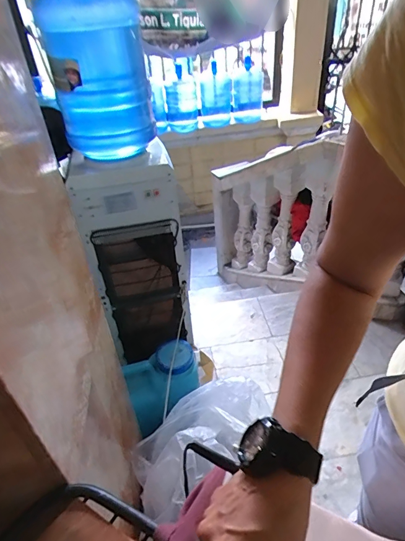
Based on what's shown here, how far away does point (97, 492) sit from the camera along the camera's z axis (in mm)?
471

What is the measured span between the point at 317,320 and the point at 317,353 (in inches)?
1.36

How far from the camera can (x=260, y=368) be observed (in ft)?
5.194

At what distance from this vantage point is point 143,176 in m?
1.092

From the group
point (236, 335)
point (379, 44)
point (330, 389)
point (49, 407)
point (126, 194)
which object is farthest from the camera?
point (236, 335)

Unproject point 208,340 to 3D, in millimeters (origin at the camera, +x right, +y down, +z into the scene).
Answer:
(29, 332, 1725)

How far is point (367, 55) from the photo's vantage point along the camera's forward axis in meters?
0.231

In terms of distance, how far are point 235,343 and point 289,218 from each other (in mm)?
779

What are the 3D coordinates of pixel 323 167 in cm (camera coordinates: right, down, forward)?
(55.2, -46.6, 167.4)

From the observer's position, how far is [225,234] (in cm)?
249.6

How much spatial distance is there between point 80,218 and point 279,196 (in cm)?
128.3

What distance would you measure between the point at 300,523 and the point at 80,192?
3.140 feet

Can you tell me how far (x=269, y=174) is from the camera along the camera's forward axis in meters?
1.980

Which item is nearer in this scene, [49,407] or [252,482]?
[252,482]

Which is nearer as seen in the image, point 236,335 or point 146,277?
point 146,277

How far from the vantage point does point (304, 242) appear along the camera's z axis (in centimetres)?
191.9

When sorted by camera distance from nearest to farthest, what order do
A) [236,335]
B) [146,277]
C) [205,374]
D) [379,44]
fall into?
[379,44] < [146,277] < [205,374] < [236,335]

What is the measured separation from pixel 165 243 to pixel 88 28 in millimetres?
634

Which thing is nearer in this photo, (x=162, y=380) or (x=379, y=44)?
(x=379, y=44)

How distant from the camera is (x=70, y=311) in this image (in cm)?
58.2

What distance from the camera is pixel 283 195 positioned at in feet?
6.646

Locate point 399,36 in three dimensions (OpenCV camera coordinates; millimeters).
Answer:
(111, -131, 208)

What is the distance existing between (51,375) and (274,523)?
1.058 ft
